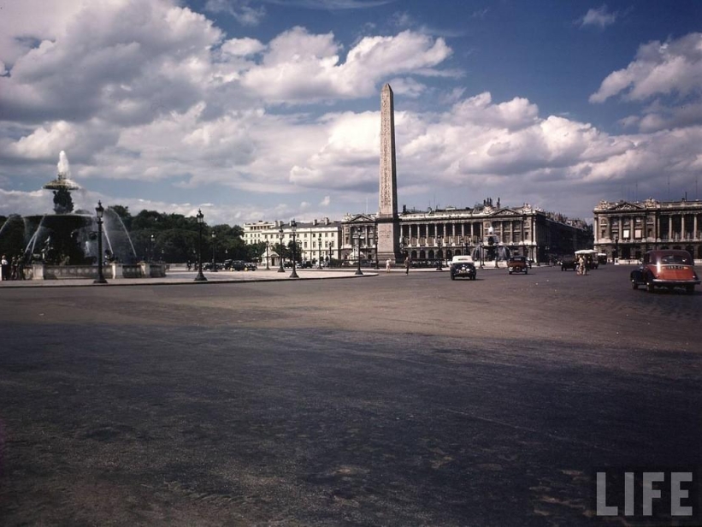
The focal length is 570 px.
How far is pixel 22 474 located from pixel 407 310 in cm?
1329

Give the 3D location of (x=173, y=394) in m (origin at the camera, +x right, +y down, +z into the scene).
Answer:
(-1.93, 1.42, 6.13)

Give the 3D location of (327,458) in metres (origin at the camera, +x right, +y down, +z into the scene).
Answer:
(-0.18, 1.44, 4.16)

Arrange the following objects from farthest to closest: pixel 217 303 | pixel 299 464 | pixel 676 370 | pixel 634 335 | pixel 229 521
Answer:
1. pixel 217 303
2. pixel 634 335
3. pixel 676 370
4. pixel 299 464
5. pixel 229 521

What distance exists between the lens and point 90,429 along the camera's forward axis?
16.2 ft

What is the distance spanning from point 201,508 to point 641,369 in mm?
6227

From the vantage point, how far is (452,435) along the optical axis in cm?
467

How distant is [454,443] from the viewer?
175 inches

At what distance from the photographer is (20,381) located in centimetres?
686

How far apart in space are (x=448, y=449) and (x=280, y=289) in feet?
83.7

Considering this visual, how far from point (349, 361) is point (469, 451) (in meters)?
3.96

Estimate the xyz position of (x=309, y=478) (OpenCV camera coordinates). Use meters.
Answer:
(-0.28, 1.45, 3.80)

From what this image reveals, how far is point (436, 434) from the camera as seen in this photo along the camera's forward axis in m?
4.70

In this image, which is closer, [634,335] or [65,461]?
[65,461]

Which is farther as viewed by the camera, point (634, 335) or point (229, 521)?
point (634, 335)

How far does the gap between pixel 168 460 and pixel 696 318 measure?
1367 cm

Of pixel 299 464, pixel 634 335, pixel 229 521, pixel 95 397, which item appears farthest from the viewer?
pixel 634 335

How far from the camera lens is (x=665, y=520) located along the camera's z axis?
3.21m

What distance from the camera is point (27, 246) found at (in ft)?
150

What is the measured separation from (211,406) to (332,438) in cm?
159

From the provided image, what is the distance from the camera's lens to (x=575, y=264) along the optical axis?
68187 millimetres

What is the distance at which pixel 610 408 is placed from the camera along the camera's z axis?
5.44 m

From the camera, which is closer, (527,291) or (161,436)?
(161,436)
